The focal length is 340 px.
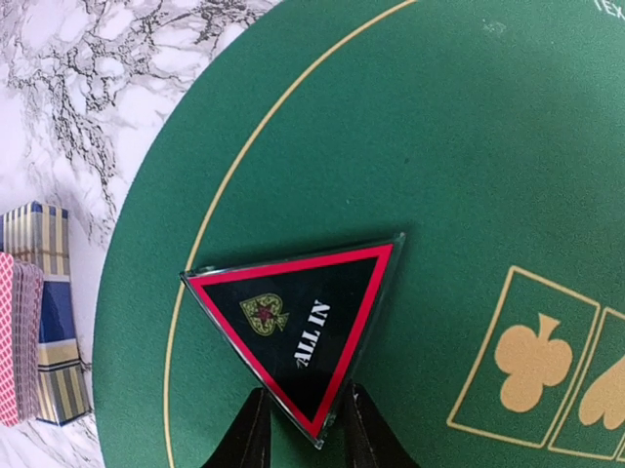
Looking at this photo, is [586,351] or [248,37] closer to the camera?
[586,351]

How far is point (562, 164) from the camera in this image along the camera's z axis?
0.10 metres

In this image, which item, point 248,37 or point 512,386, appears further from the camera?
point 248,37

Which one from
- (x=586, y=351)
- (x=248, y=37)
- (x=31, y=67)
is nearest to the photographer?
(x=586, y=351)

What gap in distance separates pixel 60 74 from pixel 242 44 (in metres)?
0.11

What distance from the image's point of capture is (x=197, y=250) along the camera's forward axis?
0.359 ft

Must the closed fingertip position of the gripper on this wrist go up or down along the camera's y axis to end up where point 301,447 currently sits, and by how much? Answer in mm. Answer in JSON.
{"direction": "down", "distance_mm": 19}

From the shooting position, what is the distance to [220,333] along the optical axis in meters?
0.10

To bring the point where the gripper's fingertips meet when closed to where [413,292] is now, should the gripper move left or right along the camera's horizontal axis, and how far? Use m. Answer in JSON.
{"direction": "right", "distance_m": 0.032}

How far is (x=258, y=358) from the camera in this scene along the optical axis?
3.75 inches

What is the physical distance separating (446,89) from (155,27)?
0.13 meters

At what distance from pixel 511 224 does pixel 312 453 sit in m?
0.10

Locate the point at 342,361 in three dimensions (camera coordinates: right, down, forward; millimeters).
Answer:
(11, 37, 92)

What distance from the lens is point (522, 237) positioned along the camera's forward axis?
9.4 cm

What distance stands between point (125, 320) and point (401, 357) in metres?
0.10

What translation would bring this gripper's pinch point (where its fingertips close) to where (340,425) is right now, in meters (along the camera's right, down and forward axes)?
(0.010, 0.010, 0.001)

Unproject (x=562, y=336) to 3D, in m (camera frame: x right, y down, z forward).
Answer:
(0.088, 0.036, 0.087)

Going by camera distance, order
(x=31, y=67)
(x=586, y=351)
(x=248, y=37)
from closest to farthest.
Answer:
(x=586, y=351) < (x=248, y=37) < (x=31, y=67)

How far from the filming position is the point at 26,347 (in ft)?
0.29

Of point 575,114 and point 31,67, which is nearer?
point 575,114

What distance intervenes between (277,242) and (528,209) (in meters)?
0.08

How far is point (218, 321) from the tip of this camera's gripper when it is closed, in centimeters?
3.7

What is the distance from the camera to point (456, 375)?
92mm

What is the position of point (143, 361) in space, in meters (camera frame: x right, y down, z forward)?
(-0.059, 0.047, 0.107)

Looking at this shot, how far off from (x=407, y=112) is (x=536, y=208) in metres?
0.06

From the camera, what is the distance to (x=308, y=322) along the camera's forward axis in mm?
94

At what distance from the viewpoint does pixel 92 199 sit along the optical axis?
12.2 centimetres
